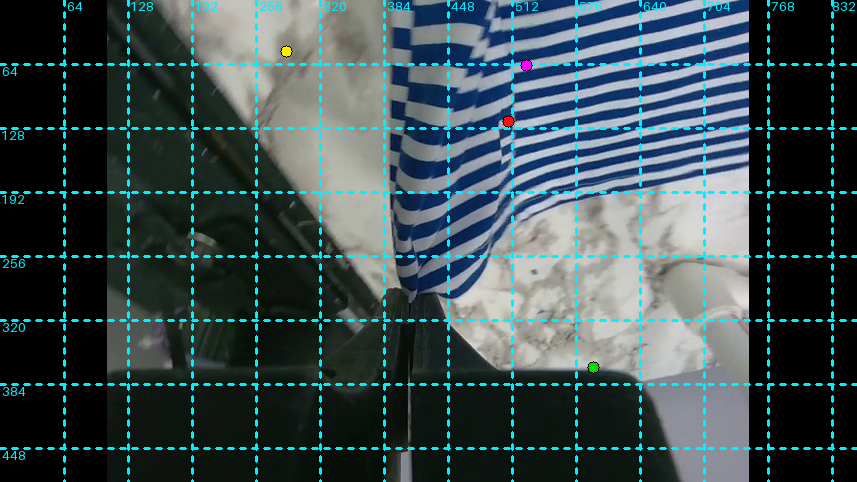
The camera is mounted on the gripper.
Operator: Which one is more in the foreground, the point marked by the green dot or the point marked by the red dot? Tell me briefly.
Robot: Should be the point marked by the red dot.
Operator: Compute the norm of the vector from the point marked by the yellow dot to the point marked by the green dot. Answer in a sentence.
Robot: My estimate is 386 millimetres.
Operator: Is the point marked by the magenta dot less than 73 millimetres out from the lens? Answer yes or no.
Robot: no
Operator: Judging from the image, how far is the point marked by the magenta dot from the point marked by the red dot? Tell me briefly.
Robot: Just about 24 millimetres.
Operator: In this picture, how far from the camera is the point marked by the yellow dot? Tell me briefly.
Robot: Maybe 166 millimetres.
